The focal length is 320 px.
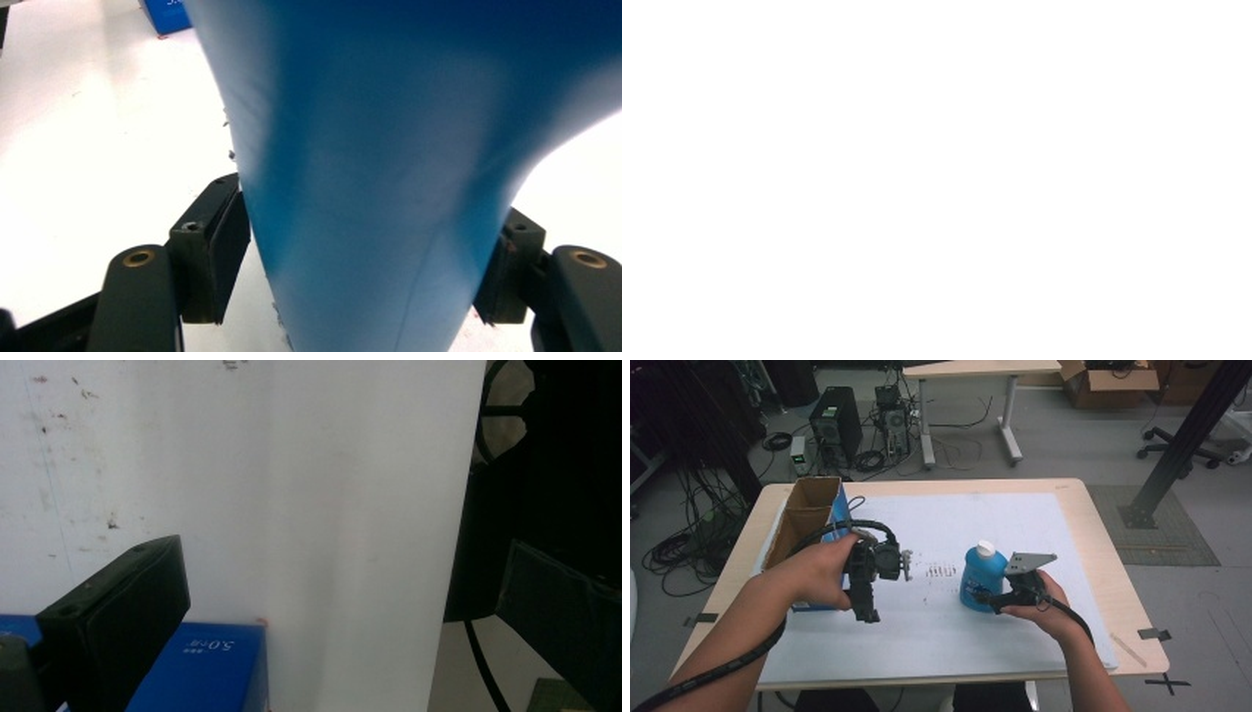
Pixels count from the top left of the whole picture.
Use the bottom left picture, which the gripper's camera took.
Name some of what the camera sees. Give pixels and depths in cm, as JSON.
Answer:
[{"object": "blue box", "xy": [205, 673], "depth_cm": 20.7}]

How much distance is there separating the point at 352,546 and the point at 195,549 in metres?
0.118

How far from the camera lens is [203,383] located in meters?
0.205

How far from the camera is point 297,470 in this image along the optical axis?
8.71 inches

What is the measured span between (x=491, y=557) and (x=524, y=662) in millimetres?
967

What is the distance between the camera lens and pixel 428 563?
24.1cm

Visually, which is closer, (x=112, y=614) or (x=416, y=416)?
(x=112, y=614)

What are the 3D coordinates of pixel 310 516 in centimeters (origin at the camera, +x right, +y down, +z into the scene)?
(-0.1, -1.5, 23.1)

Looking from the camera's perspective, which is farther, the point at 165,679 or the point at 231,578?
the point at 231,578

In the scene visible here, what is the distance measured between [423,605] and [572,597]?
0.190 meters

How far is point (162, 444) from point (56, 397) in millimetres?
73

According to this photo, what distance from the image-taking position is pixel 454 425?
21.1cm

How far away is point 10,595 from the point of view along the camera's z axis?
0.841ft

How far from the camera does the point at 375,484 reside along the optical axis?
22.3cm

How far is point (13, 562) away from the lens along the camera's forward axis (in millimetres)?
247

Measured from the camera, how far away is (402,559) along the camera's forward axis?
0.240 meters

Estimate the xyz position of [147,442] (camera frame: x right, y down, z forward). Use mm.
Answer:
(-112, -64, 217)

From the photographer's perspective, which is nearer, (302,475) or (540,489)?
(302,475)
